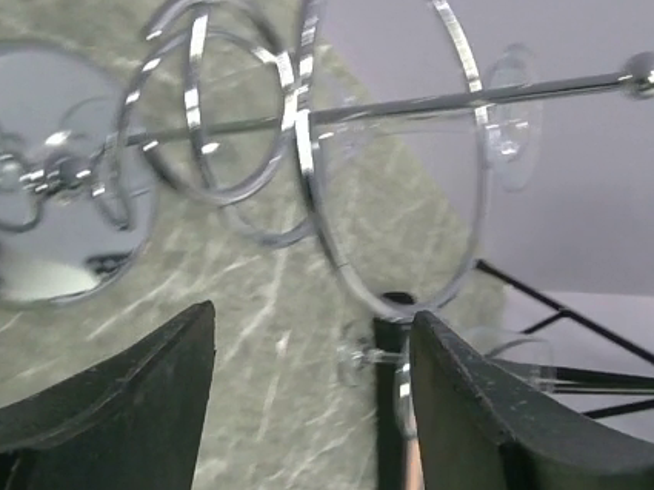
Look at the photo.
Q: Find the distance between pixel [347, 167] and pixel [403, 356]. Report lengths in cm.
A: Straight line: 21.4cm.
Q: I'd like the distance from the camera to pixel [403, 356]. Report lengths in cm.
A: It's 65.6cm away.
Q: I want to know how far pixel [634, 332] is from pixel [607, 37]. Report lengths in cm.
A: About 62.6cm.
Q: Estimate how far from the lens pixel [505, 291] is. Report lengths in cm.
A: About 108.5cm.
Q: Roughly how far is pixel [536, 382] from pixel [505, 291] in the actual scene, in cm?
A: Approximately 35.4cm.
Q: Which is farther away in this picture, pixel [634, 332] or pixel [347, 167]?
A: Pixel [634, 332] is more distant.
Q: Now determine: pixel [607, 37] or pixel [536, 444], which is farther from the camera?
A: Pixel [607, 37], by depth.
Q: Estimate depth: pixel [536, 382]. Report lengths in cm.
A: 74.8cm.
